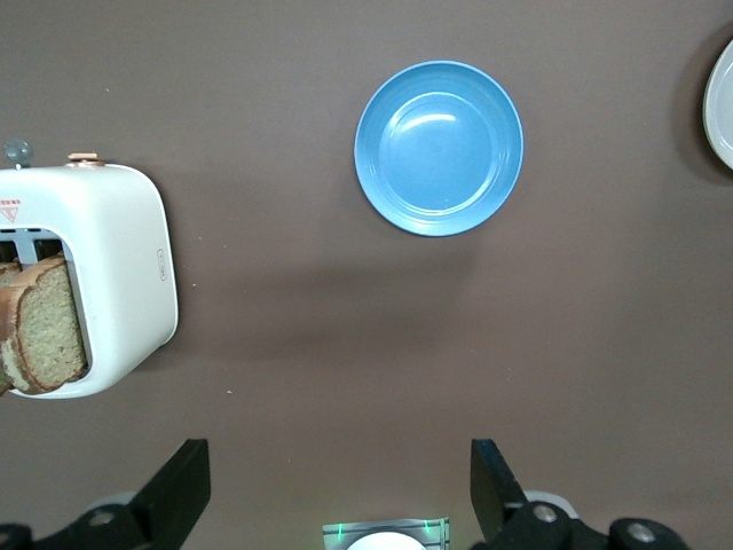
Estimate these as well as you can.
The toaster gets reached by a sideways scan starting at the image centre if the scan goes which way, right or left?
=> left
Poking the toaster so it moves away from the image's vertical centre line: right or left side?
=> right
